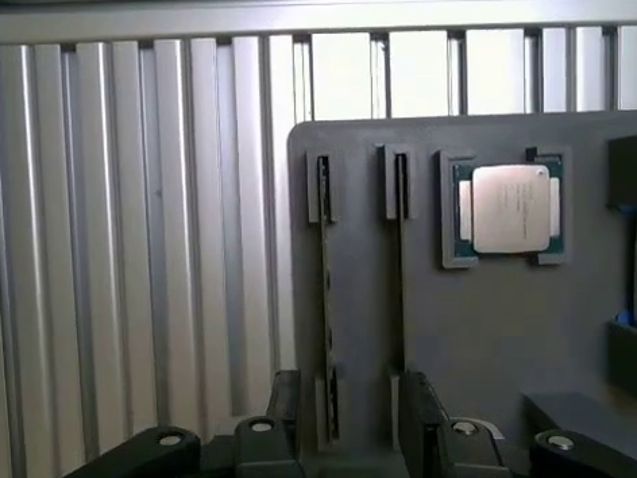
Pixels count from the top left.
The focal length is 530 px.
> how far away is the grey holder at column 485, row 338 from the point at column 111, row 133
~221 millimeters
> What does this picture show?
A robot gripper reaches toward a dark grey fixture holding a square computer chip and two thin upright boards, on a ridged metal surface.
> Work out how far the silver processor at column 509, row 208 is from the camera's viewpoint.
~256 millimeters
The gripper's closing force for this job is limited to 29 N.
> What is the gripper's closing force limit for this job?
29 N
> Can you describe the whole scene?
A dark grey fixture plate rests on a ridged silver metal surface, with two thin boards standing in slots and a silver-topped processor in a holder to their right. Black gripper parts with metal screws come in along the bottom edge. Part of another dark holder with bits of blue is visible at the right edge.
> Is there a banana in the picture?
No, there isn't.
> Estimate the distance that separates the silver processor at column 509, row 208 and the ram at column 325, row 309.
~101 millimeters
